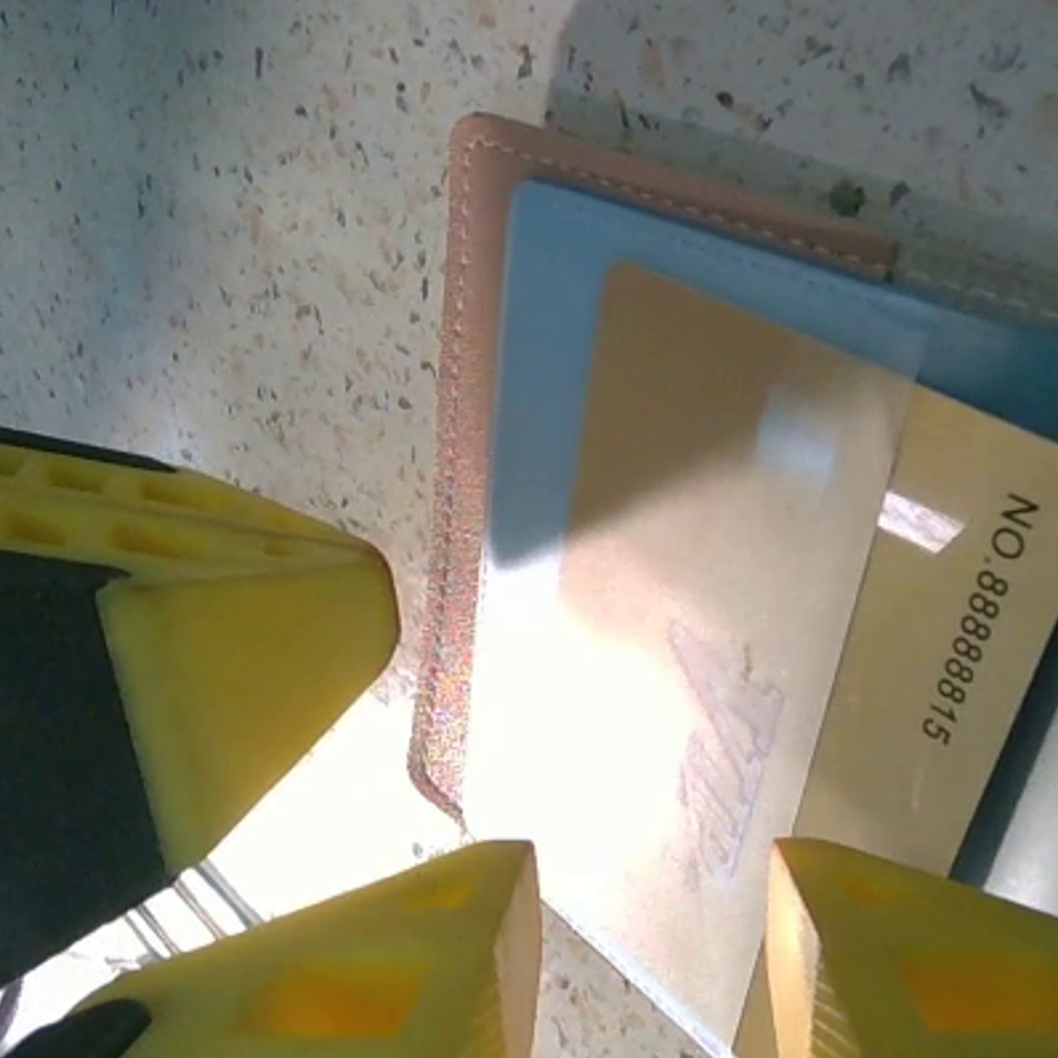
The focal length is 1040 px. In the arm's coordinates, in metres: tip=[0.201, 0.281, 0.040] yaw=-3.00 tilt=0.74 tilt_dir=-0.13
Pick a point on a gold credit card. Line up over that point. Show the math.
Gold credit card: at (979, 628)
Going straight down, the gripper lands at: (778, 799)
Error right in the picture: about 0.020 m
Error up in the picture: about 0.023 m
Picture right, in the arm's axes = (cos(yaw), sin(yaw)) = (cos(-3.00), sin(-3.00)) = (-0.990, -0.141)
Picture up, in the arm's axes = (-sin(yaw), cos(yaw)) = (0.141, -0.990)
Move = error right * picture right + error up * picture up = 0.020 * (-0.990, -0.141) + 0.023 * (0.141, -0.990) = (-0.017, -0.026) m
New position = tip + move = (0.201, 0.281) + (-0.017, -0.026) = (0.184, 0.255) m
Distance to move = sqrt((-0.017)^2 + (-0.026)^2) = 0.031 m
Already lined up (within 0.02 m)? 0.031 >= 0.02, so no
